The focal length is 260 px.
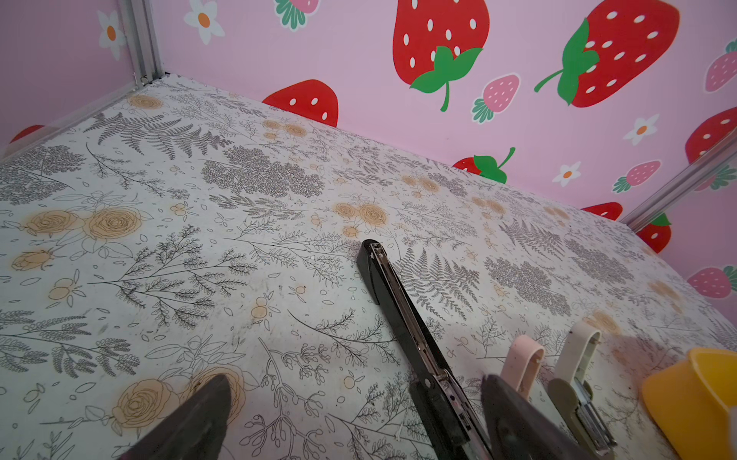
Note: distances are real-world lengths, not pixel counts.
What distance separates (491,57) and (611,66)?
0.235 meters

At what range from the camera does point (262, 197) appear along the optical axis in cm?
32.1

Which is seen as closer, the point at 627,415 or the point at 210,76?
the point at 627,415

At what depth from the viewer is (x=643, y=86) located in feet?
1.691

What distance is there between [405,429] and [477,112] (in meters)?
0.567

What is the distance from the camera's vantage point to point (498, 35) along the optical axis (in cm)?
46.3

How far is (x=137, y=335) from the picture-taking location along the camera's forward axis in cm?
18.6

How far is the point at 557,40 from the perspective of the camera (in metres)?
0.467

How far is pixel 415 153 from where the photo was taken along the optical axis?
60.0 centimetres

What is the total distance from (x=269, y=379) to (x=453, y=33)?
0.571m

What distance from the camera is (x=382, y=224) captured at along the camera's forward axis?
0.360 m

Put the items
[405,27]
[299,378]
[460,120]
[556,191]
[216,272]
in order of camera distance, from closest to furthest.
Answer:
[299,378], [216,272], [405,27], [460,120], [556,191]

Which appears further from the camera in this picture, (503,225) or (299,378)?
(503,225)

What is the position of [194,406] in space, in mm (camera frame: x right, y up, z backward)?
(-48, -46, -76)

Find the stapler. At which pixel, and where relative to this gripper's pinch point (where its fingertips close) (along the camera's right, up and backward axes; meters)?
[400,318], offset (0.040, -0.015, -0.139)

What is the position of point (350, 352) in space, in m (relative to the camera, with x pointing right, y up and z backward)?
(-0.006, -0.091, -0.225)

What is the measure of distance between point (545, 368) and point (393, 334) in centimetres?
18.3

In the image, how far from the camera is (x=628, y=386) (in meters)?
0.304
